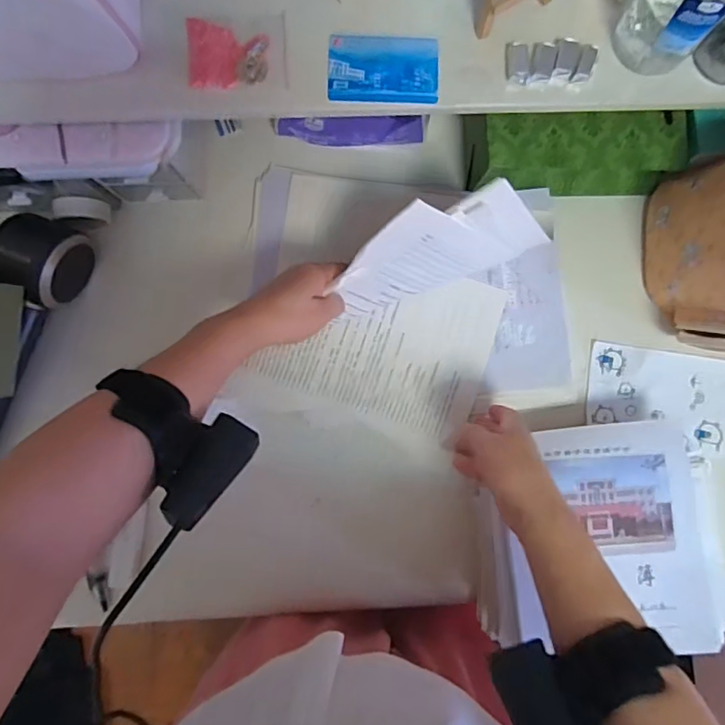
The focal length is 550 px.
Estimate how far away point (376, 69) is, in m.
0.42
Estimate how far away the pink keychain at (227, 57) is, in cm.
41.7
